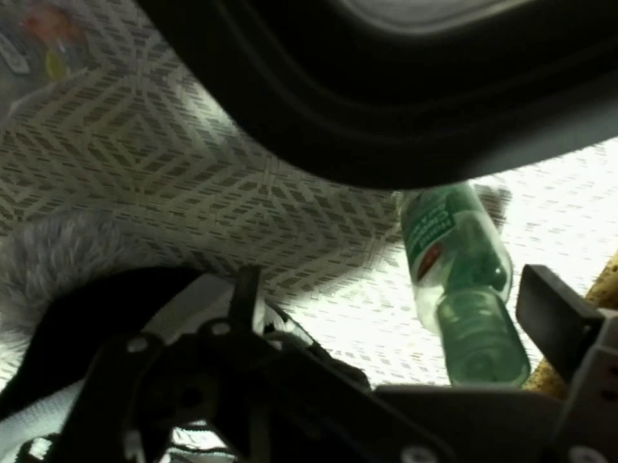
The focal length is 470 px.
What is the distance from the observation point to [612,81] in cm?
10.5

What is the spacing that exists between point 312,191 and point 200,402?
13.8 cm

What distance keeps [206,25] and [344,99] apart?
3.7 centimetres

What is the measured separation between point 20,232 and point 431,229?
0.620 feet

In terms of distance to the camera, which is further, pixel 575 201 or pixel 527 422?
pixel 575 201

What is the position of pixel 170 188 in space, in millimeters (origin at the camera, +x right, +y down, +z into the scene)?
(-70, -22, 239)

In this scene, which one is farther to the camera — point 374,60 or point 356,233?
point 356,233

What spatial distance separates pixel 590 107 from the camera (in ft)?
0.349

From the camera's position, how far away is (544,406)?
0.301 feet

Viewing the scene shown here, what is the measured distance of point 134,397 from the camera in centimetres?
9.0

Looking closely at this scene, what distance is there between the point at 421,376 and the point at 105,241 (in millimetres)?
204

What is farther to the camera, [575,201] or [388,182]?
[575,201]

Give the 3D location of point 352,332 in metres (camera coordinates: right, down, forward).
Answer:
(0.026, 0.060, 0.282)

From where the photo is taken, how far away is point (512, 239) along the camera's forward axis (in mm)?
241

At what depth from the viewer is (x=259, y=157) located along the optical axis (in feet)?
0.747

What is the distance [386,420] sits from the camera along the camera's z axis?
0.076 meters

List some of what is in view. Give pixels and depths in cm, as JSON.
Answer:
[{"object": "patterned mat", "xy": [197, 192], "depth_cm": 24.0}, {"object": "green bottle", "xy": [458, 251], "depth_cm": 16.0}]

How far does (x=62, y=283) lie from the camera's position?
0.699 feet
